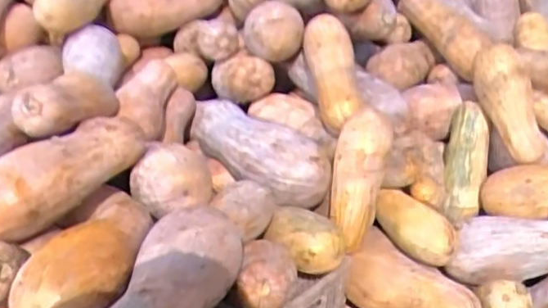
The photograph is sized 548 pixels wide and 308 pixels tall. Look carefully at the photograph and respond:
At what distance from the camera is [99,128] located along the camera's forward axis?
3.876 feet

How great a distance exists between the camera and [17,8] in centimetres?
163.6

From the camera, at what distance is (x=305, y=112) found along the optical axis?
5.183ft

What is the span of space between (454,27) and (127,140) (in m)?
1.043

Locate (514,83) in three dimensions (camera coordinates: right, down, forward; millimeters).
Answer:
(634, -185, 1537)

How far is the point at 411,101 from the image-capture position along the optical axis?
5.672ft

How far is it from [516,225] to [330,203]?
1.632 feet

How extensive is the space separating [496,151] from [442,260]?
43.2cm

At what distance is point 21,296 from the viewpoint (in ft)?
2.956

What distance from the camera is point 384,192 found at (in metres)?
1.512

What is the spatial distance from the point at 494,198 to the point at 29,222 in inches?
43.23

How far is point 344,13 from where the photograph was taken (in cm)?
157.5

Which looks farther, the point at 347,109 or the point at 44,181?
the point at 347,109

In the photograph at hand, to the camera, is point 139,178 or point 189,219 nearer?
point 189,219

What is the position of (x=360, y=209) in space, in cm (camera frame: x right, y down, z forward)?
(19.6, 12.5, 134.1)

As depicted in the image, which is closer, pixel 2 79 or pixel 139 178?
pixel 139 178

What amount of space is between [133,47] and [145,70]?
174 mm

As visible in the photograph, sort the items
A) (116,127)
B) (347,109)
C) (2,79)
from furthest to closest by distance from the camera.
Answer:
(2,79) > (347,109) > (116,127)

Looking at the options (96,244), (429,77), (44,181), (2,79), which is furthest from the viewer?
(429,77)

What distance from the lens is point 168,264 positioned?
0.950m

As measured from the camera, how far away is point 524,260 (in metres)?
1.421

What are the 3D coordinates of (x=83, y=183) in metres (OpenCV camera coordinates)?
(-0.341, 0.054, 1.097)

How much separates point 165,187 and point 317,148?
39.7 cm
